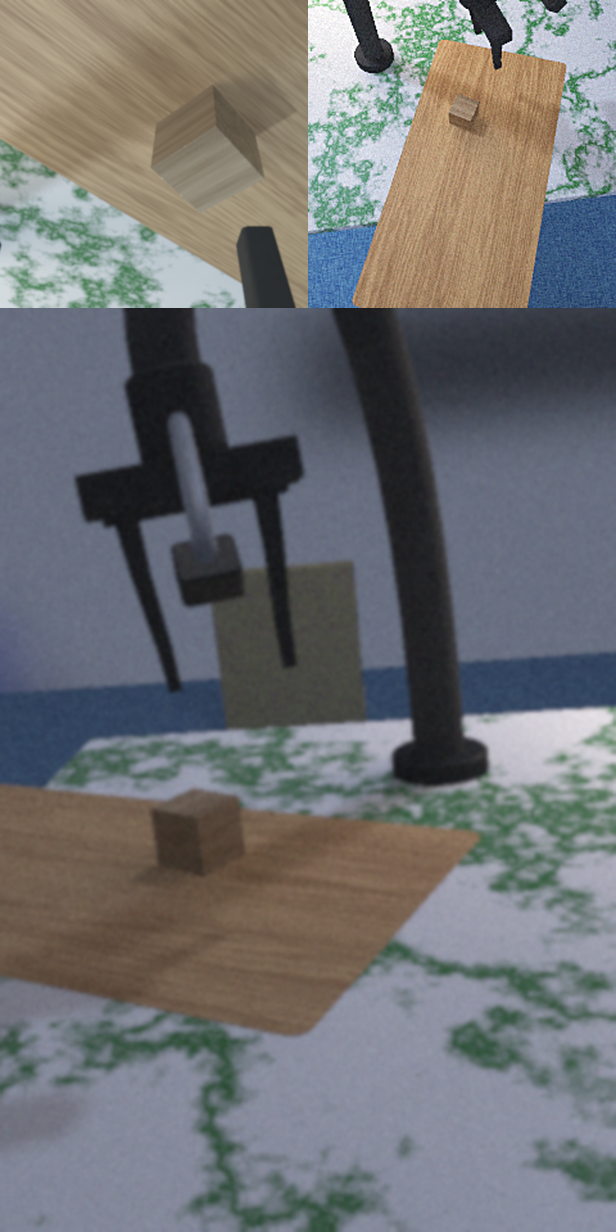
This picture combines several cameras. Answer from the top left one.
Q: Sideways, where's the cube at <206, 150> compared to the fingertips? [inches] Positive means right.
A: +1.6
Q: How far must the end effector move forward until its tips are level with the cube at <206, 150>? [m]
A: 0.094
